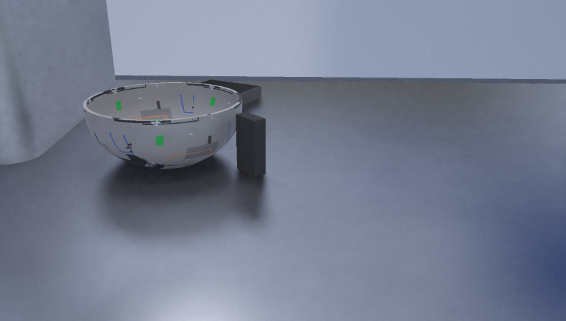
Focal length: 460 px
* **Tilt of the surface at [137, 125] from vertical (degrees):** 1
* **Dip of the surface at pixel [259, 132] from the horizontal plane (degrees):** 90
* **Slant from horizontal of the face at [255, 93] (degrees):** 90
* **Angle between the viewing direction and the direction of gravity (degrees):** 68
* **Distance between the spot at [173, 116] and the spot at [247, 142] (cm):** 16
